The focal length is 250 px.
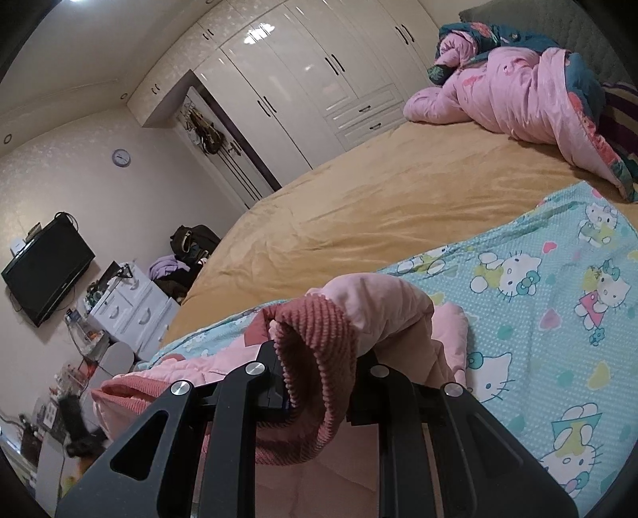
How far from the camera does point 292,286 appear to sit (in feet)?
1.95

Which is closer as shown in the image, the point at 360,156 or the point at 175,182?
the point at 360,156

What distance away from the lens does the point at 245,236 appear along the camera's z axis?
123.9 centimetres

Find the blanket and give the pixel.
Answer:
(538, 319)

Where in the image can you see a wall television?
[48,267]

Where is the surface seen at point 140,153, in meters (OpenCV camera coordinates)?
(-2.040, -1.254, 2.087)

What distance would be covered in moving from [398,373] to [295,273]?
1.857 ft

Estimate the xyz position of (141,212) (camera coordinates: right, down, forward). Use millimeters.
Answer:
(-1756, -492, 1954)

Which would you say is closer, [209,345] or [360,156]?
[209,345]

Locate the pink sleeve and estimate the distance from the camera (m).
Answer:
(383, 303), 0.091 m

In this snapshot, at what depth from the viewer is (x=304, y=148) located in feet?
7.62

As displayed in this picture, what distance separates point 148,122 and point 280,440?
3496 mm

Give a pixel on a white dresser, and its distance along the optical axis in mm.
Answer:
[128,307], 1286 mm

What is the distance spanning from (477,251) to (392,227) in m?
0.23

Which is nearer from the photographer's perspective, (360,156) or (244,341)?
(244,341)

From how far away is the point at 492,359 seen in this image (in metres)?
0.22

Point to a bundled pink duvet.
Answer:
(518, 92)

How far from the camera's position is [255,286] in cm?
71.6

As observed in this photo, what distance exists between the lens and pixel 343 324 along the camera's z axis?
72mm

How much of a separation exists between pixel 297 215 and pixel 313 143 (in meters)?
1.62

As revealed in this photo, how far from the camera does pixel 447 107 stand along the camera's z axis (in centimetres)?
82.4

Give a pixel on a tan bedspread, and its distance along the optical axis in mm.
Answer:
[379, 207], 661 mm

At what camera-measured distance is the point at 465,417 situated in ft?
0.16
